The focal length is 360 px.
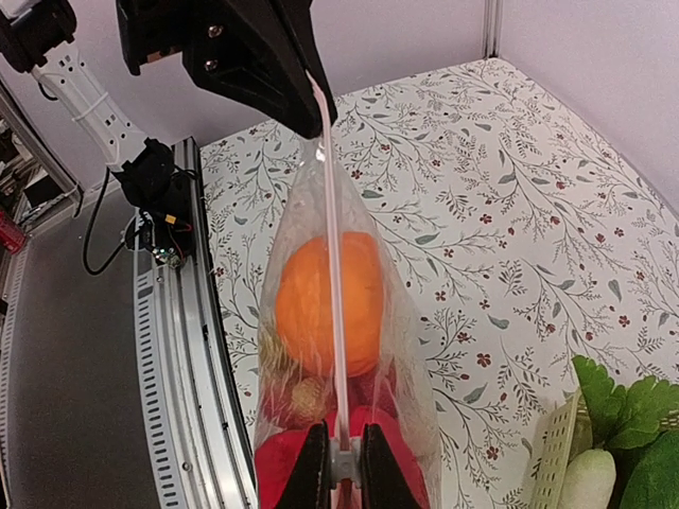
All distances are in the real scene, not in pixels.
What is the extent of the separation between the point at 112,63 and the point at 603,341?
0.880m

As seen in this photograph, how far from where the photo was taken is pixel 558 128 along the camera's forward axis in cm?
55.1

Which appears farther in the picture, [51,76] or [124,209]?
[124,209]

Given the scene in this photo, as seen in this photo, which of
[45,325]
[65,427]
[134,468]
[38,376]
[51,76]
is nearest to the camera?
[51,76]

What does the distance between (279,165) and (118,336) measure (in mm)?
376

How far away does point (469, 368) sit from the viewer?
36.6 centimetres

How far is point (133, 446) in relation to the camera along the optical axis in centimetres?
36.2

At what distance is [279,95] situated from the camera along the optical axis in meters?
0.138

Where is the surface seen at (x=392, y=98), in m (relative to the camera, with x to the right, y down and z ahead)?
(0.099, -0.300, 0.656)

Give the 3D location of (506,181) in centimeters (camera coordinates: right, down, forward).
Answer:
(24.9, -10.7, 50.0)

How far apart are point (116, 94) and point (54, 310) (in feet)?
1.373

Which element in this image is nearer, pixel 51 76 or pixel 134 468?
pixel 51 76

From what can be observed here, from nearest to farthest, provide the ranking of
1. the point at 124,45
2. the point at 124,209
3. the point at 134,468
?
the point at 124,45 → the point at 134,468 → the point at 124,209

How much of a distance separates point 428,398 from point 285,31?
13.60 inches

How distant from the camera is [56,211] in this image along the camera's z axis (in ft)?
2.152

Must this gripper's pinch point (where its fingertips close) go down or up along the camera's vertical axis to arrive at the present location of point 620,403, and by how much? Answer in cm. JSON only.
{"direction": "down", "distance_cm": 7.8}

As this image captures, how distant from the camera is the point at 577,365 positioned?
254mm

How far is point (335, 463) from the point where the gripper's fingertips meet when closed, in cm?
1.0

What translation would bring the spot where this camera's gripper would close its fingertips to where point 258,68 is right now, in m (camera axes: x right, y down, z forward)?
(-0.038, -0.135, 0.053)

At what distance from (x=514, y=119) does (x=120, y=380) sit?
2.508ft

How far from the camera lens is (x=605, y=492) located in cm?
21.3

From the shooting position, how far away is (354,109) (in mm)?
649

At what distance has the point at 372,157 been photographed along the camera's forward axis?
56.8 centimetres

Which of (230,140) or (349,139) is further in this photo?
(230,140)

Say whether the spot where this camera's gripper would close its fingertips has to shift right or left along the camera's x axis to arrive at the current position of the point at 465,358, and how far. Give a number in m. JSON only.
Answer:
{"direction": "right", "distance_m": 0.136}

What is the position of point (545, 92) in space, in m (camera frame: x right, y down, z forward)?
(0.423, -0.330, 0.615)

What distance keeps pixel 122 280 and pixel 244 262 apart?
22.2 cm
